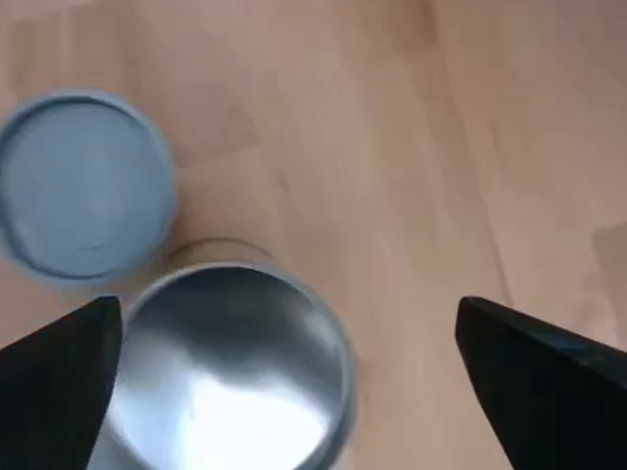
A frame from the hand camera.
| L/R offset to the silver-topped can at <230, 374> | left: 1.6 cm |
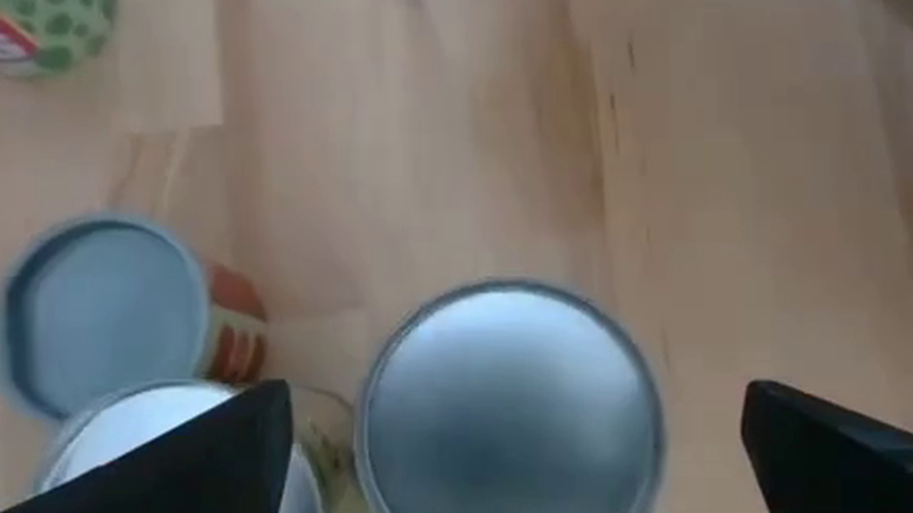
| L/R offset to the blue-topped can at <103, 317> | left: 12.0 cm |
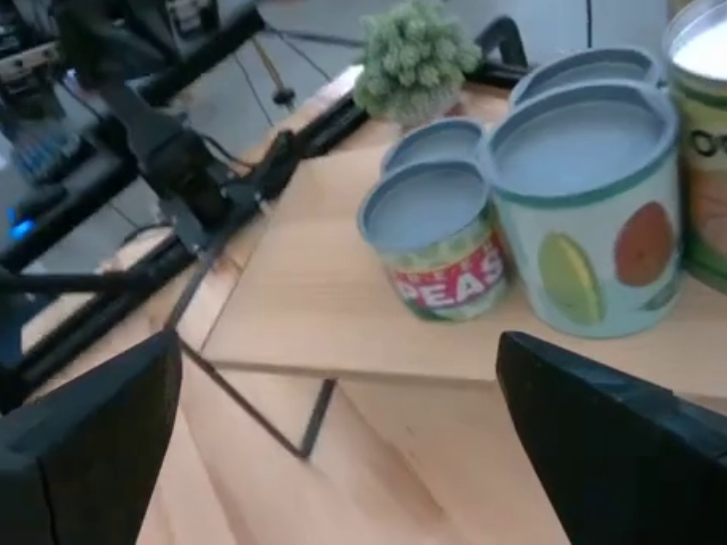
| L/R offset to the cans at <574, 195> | right: 8.1 cm |
